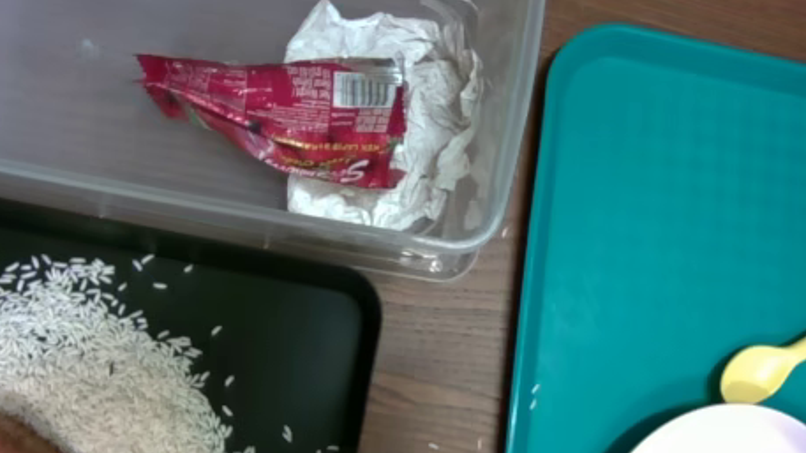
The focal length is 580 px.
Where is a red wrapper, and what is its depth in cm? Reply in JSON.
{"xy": [307, 113], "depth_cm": 28.1}
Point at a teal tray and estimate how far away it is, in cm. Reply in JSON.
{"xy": [750, 189], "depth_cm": 37.7}
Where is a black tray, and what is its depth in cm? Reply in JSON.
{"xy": [297, 307], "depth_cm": 31.9}
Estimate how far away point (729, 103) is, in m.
0.378
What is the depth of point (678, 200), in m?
0.367
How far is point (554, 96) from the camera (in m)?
0.348
